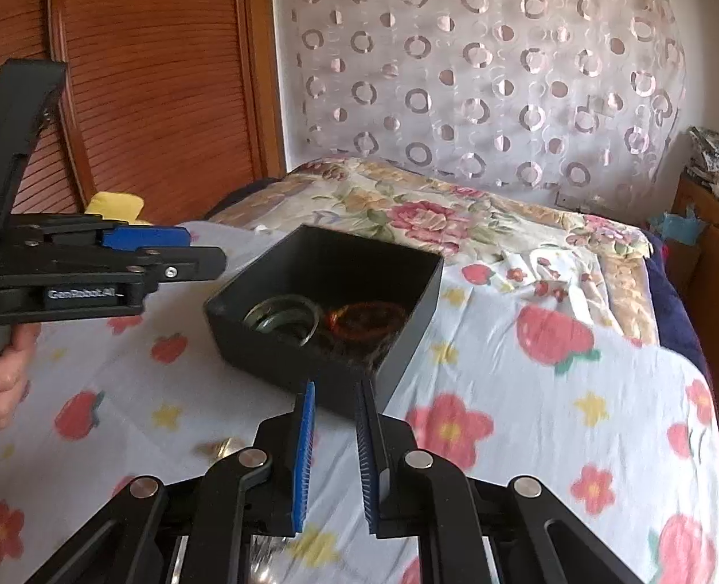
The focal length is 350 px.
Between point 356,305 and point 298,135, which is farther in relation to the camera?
point 298,135

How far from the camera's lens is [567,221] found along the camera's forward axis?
1.061m

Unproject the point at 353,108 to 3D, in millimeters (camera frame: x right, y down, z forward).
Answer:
(-21, -1106, 1921)

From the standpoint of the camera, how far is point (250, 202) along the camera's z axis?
107.5 cm

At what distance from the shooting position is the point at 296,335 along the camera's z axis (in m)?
0.265

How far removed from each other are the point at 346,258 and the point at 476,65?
180.3 cm

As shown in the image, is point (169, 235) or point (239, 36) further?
point (239, 36)

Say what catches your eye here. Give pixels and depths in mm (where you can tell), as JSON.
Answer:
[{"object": "bangle", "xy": [278, 318]}, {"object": "wooden wardrobe", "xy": [136, 60], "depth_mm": 655}, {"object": "bracelet", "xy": [366, 321]}]

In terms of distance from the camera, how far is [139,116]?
74.2 centimetres

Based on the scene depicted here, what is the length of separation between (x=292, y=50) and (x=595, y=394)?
7.612 feet

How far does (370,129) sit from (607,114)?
138.6cm

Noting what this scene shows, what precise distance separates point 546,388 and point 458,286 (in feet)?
0.428

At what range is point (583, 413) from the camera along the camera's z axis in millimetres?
205

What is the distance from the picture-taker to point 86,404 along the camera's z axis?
8.12 inches

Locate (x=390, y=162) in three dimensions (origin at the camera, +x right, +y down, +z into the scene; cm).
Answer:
(19.2, -78.2, 203.6)

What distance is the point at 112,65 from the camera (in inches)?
23.36

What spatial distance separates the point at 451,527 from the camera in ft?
0.186

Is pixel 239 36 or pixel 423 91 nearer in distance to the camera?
pixel 239 36
